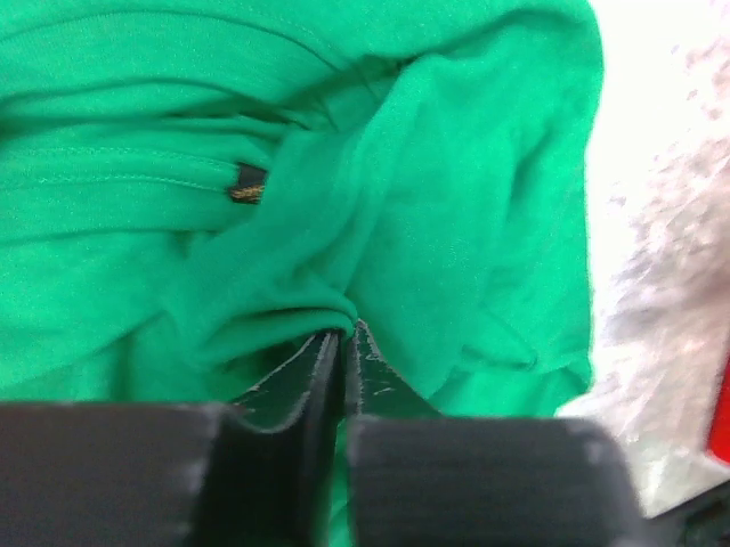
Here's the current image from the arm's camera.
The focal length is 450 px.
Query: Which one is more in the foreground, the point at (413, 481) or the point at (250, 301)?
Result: The point at (413, 481).
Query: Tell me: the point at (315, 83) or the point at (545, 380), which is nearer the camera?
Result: The point at (315, 83).
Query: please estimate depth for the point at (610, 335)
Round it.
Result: 28cm.
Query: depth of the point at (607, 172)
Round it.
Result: 26cm.
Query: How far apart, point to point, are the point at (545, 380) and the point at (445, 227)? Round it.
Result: 13cm.
